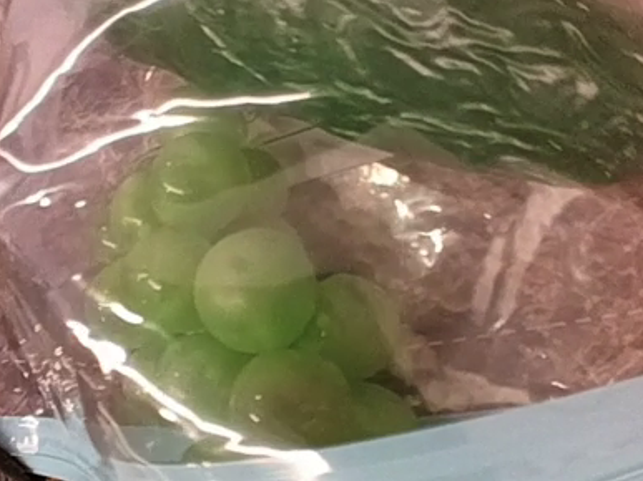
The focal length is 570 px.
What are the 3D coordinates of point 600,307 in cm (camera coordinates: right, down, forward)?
(5.1, 1.2, 9.5)

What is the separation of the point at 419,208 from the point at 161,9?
0.095m

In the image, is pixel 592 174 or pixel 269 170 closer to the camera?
pixel 592 174

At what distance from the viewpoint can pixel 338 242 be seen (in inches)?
4.72

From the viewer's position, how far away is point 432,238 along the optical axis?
4.46 inches

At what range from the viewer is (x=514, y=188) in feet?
0.348

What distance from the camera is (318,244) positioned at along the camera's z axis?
0.394 ft

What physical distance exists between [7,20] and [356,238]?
0.220 metres

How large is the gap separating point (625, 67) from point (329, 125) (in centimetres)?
6.3

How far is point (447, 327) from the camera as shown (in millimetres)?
109

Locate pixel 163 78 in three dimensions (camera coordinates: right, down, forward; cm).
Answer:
(-4.5, -4.6, 15.3)

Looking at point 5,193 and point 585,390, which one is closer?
point 585,390

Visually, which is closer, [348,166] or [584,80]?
[584,80]

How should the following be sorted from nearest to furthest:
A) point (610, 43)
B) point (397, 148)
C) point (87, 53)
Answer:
point (610, 43) < point (397, 148) < point (87, 53)

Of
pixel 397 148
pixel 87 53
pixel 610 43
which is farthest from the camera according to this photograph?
pixel 87 53

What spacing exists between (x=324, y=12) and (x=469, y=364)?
79 mm

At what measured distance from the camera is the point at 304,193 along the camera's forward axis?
124 mm

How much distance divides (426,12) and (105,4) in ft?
0.404

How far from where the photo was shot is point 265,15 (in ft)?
0.408

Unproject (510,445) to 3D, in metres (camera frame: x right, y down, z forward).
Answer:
(0.030, 0.033, 0.084)

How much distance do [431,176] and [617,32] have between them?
0.048 metres

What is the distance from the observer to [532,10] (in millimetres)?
99

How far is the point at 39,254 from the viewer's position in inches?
6.91
